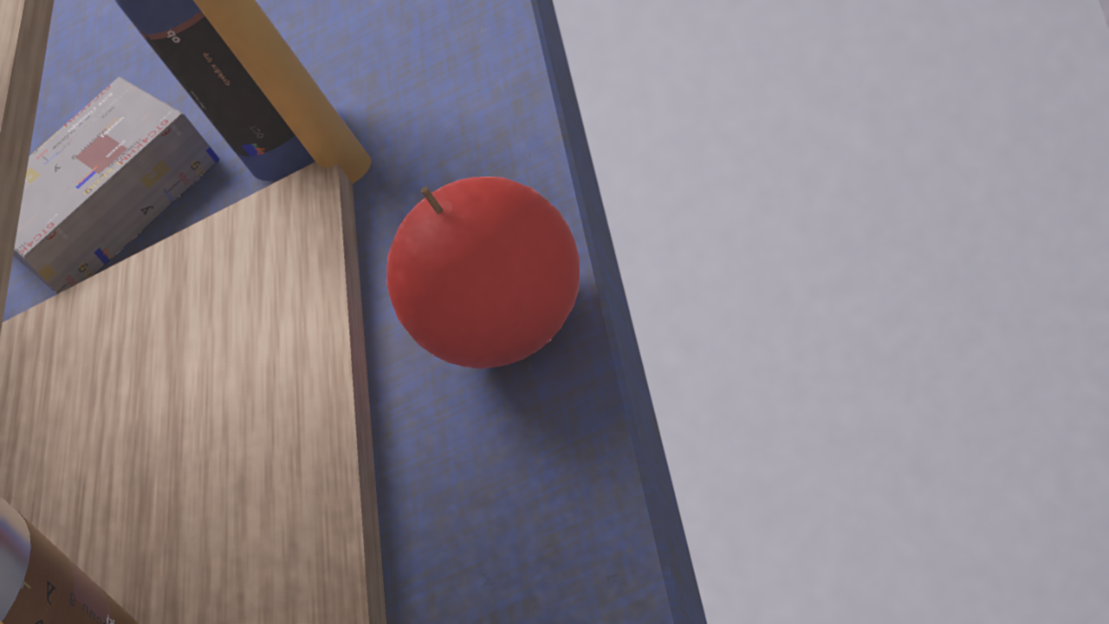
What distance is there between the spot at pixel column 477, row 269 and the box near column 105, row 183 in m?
0.264

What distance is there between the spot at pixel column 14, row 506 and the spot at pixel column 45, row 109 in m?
0.305

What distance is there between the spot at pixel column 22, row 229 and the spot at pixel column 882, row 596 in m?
1.031

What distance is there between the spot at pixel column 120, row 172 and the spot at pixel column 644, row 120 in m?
1.539

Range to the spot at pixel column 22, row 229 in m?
0.777

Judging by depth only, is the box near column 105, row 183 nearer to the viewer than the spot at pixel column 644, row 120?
Yes.

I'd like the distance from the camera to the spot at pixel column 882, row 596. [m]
1.619

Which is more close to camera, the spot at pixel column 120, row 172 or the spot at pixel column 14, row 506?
spot at pixel column 14, row 506

